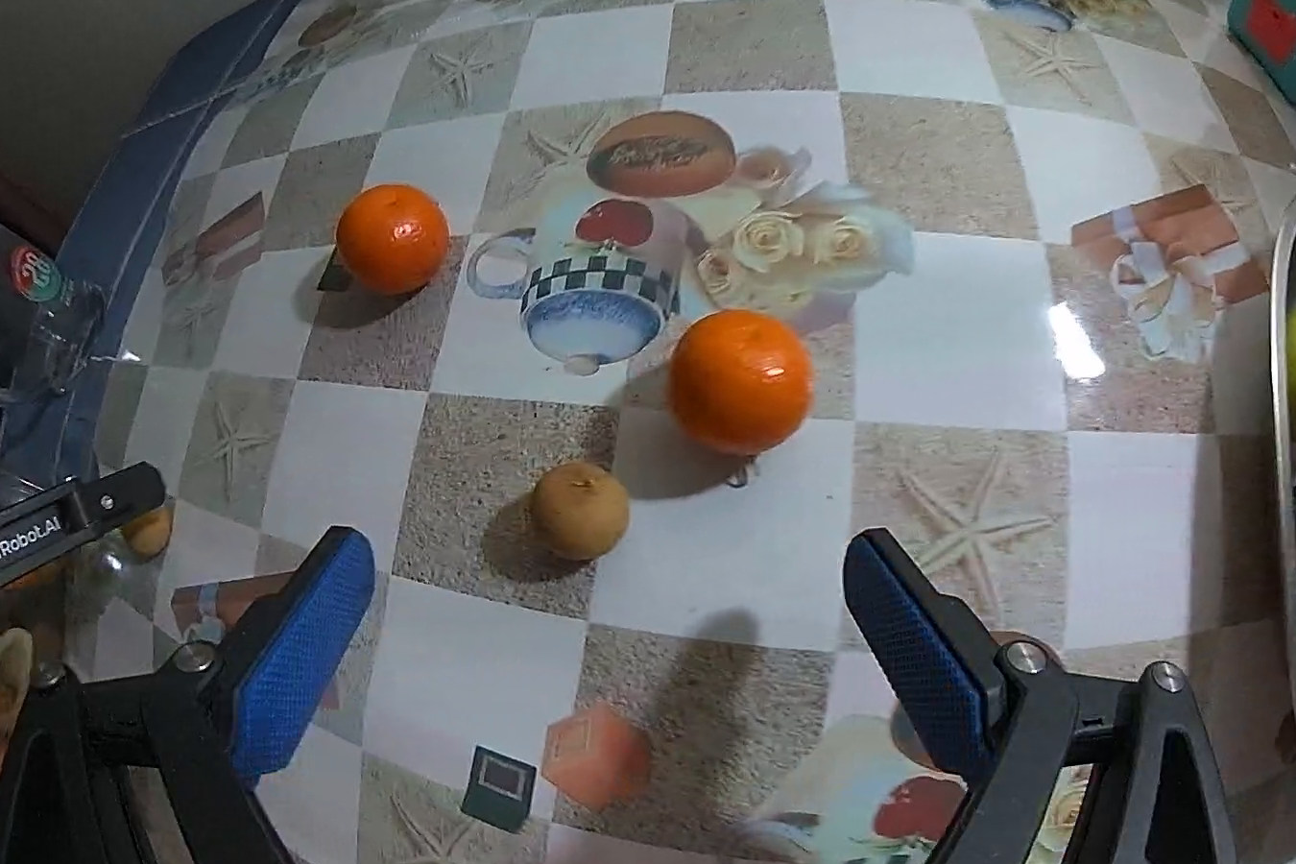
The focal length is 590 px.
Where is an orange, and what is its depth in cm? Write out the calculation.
Position in the image: (739, 381)
Edge pixels: (668, 369), (813, 397)
Apparent size = √((813 - 668)² + (397 - 369)²) = 148 px
True size ≈ 3.6 cm
Depth = focal length × true size / apparent size = 590 × 3.6 / 148 = 14.4 cm
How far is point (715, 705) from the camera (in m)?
0.132
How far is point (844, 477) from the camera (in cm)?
14.5
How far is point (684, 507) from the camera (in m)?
0.155
